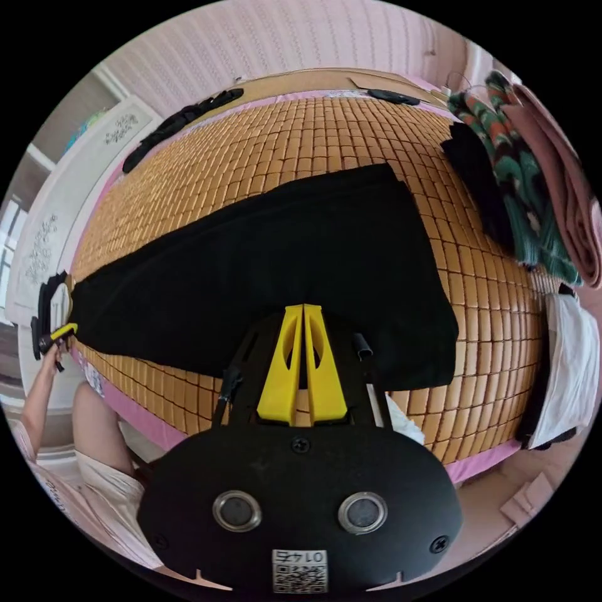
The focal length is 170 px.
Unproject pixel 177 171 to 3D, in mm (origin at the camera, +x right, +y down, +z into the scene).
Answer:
(-287, -313, 271)

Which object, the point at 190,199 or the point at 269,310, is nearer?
the point at 269,310

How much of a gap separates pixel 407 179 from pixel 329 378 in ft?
0.851

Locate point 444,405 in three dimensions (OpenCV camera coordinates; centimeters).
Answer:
(14.2, 9.8, 12.3)

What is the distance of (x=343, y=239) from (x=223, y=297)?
0.136 meters

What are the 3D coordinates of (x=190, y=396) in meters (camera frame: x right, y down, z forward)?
(-0.128, 0.102, 0.164)

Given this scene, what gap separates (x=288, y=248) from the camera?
170mm

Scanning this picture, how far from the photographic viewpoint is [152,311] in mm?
192

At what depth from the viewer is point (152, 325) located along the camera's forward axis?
18.9cm

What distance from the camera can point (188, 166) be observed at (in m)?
0.264

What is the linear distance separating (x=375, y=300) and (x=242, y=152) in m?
0.334

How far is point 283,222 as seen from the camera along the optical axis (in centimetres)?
17.8

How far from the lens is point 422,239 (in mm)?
150

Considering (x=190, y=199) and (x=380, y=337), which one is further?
(x=190, y=199)

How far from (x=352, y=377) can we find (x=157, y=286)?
267mm

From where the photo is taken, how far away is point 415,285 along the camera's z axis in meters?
0.144

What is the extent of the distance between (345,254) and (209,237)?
16.4 centimetres

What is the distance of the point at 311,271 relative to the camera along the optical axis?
0.533 feet

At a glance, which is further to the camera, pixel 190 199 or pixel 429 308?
pixel 190 199

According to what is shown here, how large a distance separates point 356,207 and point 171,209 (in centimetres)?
31.7

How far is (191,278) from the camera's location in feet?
0.614
